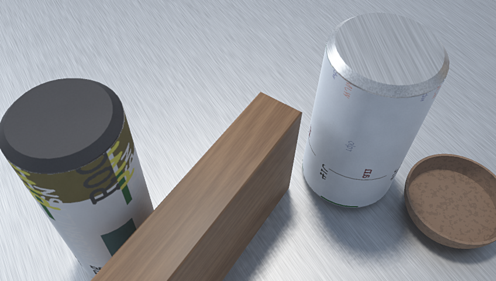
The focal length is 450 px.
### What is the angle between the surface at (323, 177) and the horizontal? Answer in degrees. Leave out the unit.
90

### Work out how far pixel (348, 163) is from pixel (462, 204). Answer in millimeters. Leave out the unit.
104

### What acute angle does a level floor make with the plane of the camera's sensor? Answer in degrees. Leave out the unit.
37

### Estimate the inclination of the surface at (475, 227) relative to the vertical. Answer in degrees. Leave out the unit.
90

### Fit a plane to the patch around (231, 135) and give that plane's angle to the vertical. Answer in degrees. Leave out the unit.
90

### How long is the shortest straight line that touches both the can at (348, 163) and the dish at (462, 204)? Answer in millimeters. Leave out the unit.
8

